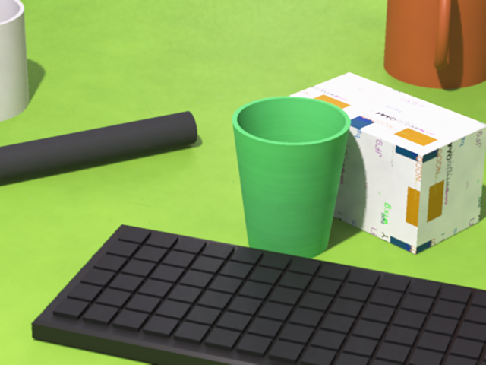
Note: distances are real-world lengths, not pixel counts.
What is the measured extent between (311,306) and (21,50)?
0.383 metres

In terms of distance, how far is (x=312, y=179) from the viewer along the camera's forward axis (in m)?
0.972

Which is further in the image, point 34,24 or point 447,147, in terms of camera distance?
point 34,24

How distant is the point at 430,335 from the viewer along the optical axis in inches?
35.20

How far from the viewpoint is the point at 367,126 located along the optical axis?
1.017m

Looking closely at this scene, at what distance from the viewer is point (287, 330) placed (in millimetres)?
897

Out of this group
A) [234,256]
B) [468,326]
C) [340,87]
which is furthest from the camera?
[340,87]

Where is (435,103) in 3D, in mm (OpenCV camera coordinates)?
(152, -63, 1235)

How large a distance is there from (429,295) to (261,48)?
45.0 cm

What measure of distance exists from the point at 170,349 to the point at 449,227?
0.239 m

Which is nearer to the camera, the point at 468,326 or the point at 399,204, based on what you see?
the point at 468,326

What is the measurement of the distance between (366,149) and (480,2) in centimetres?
27.3

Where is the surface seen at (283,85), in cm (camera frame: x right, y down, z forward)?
(3.3, -7.8, 126.3)

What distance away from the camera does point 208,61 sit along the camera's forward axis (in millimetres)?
1306

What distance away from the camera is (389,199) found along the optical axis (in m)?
1.014

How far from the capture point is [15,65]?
1.187 m

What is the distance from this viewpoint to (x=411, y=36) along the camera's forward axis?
1.251m
